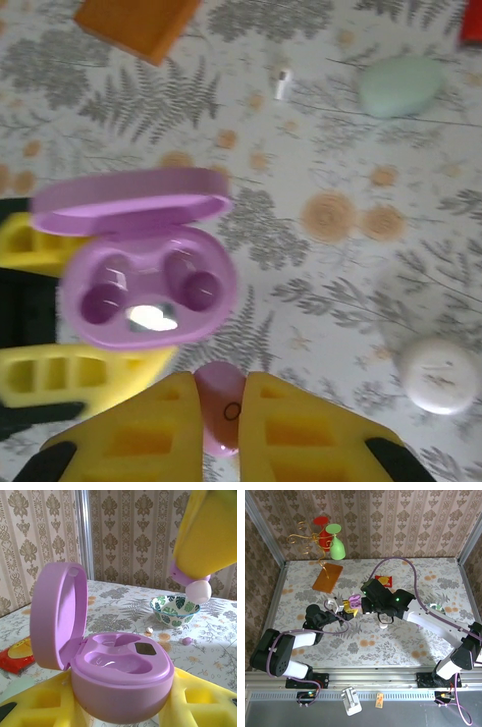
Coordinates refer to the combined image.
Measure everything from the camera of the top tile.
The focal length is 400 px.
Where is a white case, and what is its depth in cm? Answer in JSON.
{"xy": [437, 375], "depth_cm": 26.1}
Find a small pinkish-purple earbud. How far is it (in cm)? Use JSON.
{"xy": [220, 406], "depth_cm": 8.4}
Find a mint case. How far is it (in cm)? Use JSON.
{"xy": [401, 87], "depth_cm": 30.2}
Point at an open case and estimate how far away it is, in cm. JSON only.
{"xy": [149, 285], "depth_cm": 13.2}
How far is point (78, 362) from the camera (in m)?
0.136
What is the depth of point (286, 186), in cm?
33.9
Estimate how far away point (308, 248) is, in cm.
32.4
